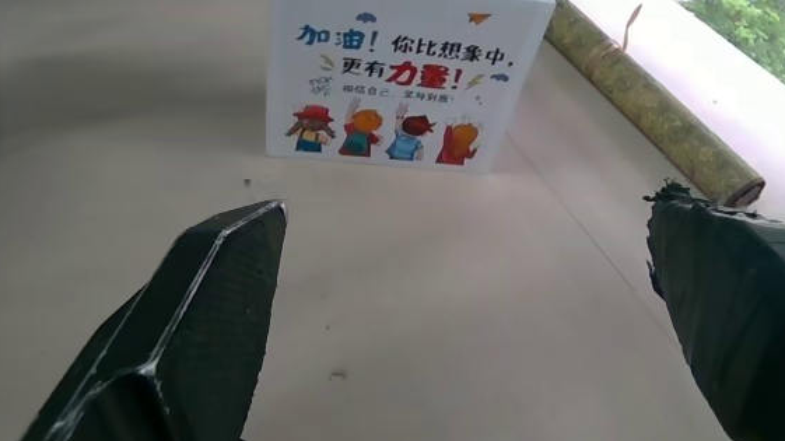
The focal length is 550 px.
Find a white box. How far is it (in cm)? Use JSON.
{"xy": [413, 7], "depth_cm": 33.7}
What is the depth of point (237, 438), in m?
0.078
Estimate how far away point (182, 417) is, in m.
0.064
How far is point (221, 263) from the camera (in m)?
0.075
